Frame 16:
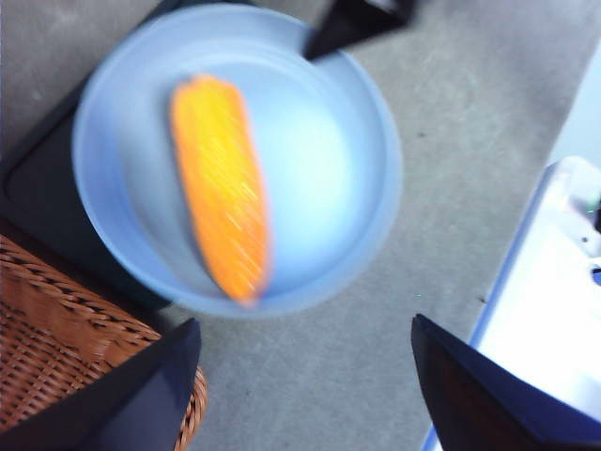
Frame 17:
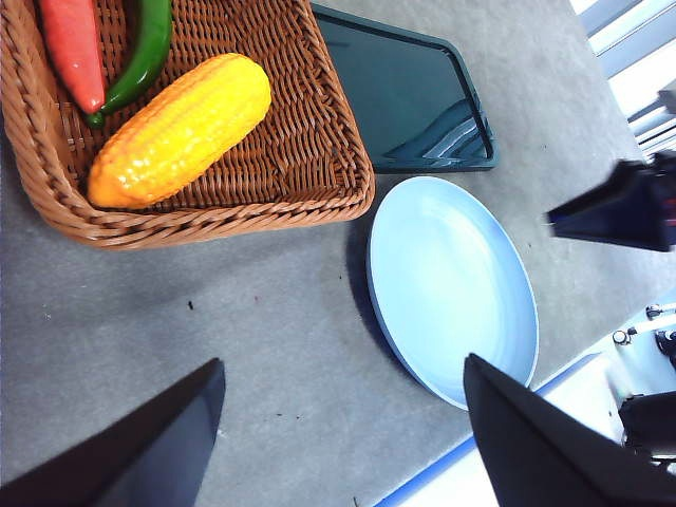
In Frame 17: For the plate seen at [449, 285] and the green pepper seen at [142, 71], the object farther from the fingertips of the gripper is the plate.
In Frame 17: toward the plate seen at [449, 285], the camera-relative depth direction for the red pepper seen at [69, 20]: farther
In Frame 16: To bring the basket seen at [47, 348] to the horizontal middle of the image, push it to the right.
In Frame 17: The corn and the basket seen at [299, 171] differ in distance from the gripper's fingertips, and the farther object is the basket.
